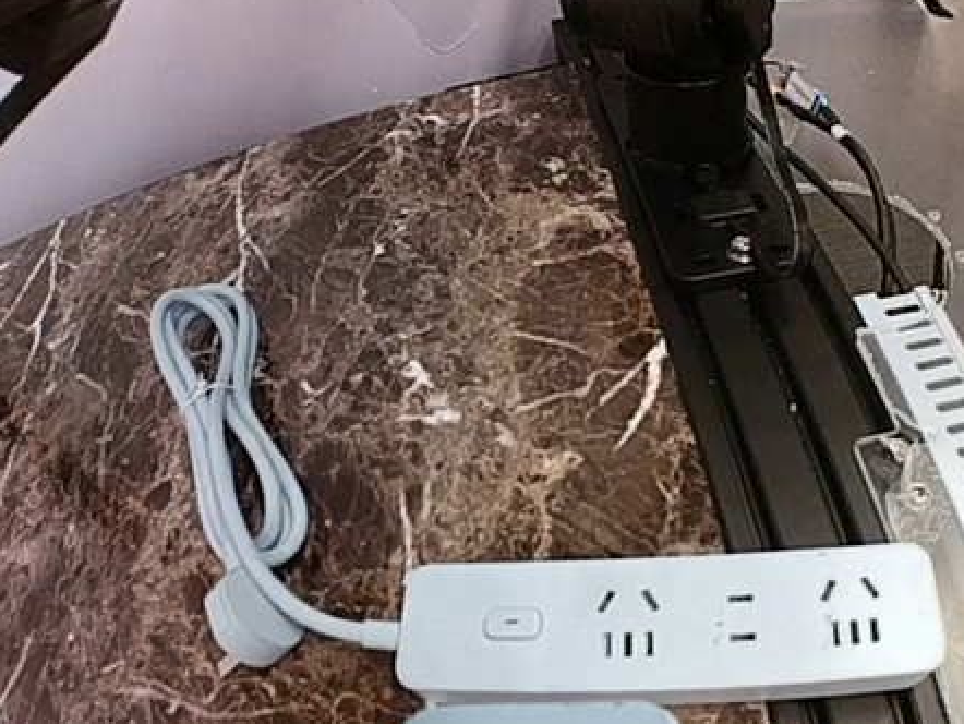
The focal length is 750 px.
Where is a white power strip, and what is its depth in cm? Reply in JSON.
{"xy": [797, 624], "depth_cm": 21.3}
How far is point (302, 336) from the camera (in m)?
0.360
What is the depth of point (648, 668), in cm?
21.5
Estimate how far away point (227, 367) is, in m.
0.332
